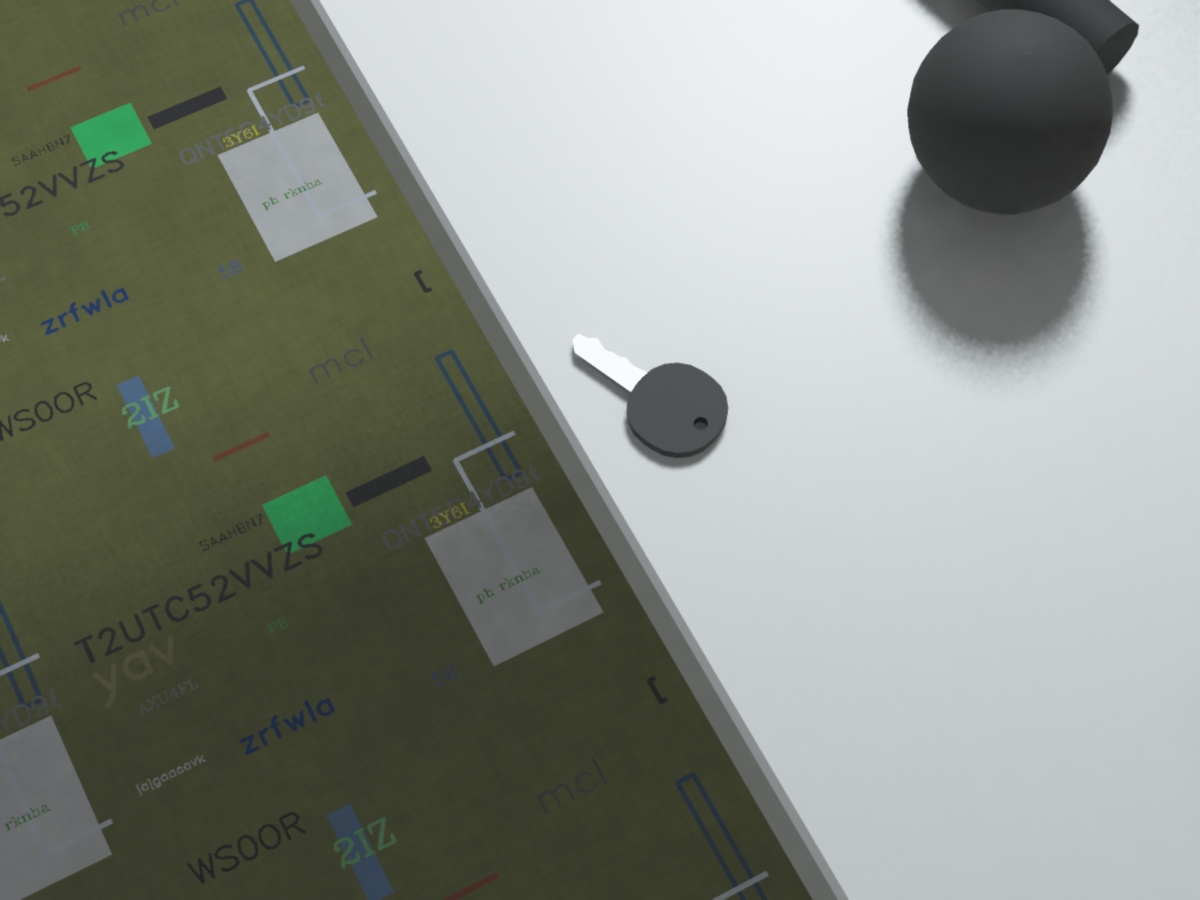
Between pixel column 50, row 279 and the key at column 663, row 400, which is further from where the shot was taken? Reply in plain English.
Comparing how far the key at column 663, row 400 and pixel column 50, row 279 are from the camera, the farther is pixel column 50, row 279.
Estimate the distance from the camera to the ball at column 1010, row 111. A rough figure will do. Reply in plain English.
The ball at column 1010, row 111 appears at a camera distance of 22 inches.
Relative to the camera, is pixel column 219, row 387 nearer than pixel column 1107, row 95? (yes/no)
no
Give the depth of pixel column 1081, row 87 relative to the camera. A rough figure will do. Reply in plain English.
In camera coordinates, pixel column 1081, row 87 has a depth of 23 inches.
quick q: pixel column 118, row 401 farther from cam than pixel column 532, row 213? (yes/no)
yes
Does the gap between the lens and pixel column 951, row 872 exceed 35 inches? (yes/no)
no
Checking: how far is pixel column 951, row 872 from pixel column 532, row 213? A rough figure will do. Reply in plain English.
Measured point to point, pixel column 951, row 872 and pixel column 532, row 213 are 9 inches apart.
